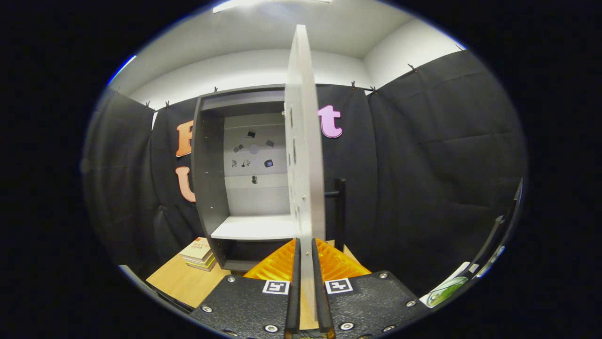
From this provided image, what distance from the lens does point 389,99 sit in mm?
831

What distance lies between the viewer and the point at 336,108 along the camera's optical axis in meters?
0.943

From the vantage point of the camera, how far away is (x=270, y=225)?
0.581 meters

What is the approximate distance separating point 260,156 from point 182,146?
2.214 ft

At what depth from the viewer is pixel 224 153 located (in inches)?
27.30

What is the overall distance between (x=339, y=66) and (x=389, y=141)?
111.0 cm

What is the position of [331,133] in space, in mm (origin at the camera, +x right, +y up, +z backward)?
(174, 314, -945)

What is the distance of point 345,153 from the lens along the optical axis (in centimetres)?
96.1

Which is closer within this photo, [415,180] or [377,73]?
[415,180]

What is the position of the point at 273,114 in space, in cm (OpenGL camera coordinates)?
(-16.0, 36.6, -73.3)

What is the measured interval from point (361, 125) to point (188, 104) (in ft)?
4.426

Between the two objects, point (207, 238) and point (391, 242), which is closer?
point (207, 238)

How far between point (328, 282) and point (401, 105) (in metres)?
1.103

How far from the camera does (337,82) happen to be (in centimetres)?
117.4

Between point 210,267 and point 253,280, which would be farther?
point 210,267

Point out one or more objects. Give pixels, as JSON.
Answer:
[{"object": "wooden desk", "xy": [188, 283]}]

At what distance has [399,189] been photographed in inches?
34.35

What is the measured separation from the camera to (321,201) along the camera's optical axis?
0.142 m
